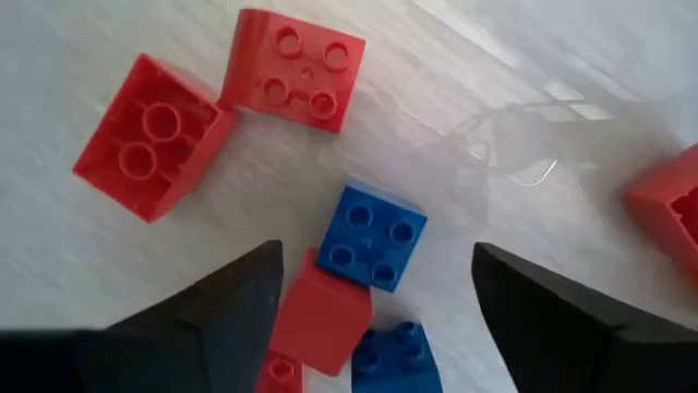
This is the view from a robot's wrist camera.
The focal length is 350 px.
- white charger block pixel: White charger block not found.
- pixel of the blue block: (372, 237)
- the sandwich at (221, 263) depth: Not in the image.
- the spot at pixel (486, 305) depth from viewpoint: 4.0 inches.
